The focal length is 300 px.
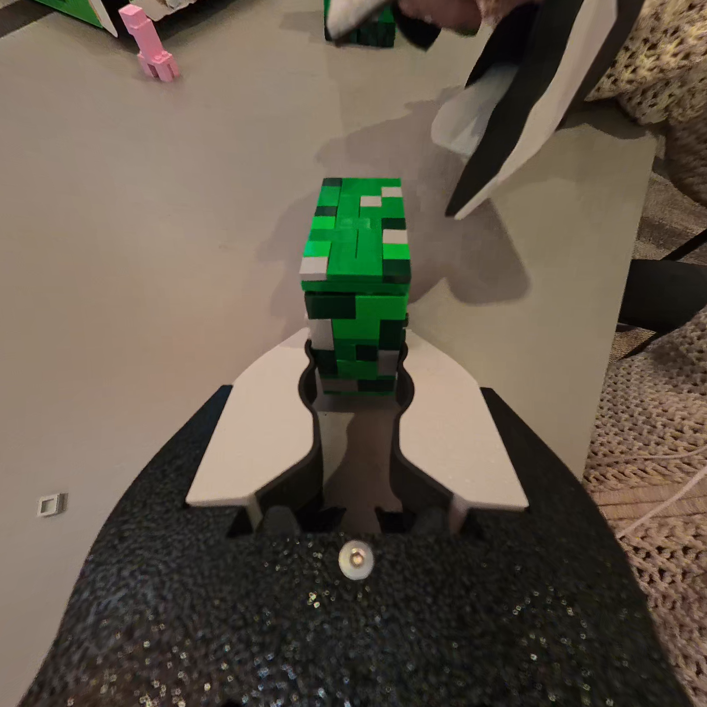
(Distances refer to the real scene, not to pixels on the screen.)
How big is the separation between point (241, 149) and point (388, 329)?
0.214 metres

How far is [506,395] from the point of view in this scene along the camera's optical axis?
155mm

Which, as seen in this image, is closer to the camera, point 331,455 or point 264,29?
point 331,455

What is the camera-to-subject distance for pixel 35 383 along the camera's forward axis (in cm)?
15.2

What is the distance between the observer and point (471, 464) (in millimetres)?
70

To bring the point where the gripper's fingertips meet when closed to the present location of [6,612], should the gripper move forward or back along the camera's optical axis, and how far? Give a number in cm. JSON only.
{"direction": "back", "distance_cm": 2.8}

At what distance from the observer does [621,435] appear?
20.3 cm

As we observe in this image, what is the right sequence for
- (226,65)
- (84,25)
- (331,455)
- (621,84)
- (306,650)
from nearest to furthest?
(306,650)
(331,455)
(621,84)
(226,65)
(84,25)

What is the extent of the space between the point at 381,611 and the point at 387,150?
0.269 meters

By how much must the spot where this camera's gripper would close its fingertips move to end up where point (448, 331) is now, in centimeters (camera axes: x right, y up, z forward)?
(5.4, 0.4, 2.5)

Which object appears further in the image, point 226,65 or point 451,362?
point 226,65

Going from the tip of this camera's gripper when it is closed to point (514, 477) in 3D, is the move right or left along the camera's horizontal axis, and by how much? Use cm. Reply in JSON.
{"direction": "right", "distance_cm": 3.6}

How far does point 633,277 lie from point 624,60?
0.198 meters

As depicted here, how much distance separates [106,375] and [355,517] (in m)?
0.146

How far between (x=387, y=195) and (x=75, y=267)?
19.4cm

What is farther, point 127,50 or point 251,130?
point 127,50

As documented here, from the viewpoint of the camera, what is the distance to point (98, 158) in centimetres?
21.7

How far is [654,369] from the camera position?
0.204 meters

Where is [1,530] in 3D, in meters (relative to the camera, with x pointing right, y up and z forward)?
(-0.151, -0.076, 0.127)

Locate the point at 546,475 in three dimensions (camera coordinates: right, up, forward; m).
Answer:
(0.044, -0.028, 0.067)

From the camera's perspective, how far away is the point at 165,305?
172mm

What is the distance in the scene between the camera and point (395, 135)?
0.234 metres

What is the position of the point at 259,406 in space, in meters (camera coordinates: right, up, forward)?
(-0.027, -0.015, 0.086)

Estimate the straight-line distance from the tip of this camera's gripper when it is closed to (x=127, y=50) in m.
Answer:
0.362

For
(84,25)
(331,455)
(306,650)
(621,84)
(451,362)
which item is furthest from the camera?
(84,25)

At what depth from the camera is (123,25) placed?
0.284 meters

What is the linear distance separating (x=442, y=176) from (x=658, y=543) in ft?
0.866
